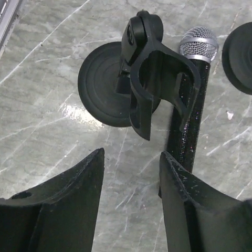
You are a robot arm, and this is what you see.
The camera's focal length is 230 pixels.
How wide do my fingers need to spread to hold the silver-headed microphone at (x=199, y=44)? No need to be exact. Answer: About 5 cm.
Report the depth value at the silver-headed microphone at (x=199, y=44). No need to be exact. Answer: Approximately 28 cm.
